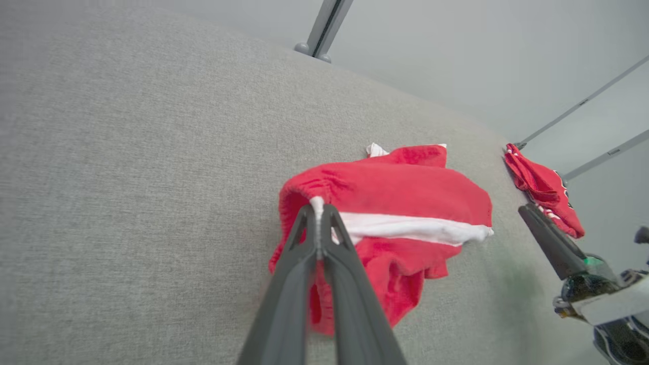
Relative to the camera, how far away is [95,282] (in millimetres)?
145

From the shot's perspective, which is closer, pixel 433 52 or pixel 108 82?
pixel 108 82

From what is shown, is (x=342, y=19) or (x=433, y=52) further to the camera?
(x=433, y=52)

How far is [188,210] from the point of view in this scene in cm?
18.7

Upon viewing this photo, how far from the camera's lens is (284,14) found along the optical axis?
624 millimetres

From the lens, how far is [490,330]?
0.268 m

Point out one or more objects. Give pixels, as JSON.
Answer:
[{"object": "cloth", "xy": [385, 188]}]

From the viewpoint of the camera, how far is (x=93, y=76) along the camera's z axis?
0.211 m

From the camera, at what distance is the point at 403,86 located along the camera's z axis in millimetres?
833

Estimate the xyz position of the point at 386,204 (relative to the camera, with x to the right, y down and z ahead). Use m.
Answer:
(0.038, 0.007, 0.149)

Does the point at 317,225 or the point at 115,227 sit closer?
the point at 317,225

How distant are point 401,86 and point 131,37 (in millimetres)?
768

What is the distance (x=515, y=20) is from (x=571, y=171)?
2.533 ft

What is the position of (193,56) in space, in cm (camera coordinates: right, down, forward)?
(-14.8, -15.6, 28.0)

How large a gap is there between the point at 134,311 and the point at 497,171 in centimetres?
56.0

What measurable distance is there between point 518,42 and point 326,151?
852 millimetres

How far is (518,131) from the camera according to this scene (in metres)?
1.077

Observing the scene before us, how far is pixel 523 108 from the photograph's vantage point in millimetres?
958
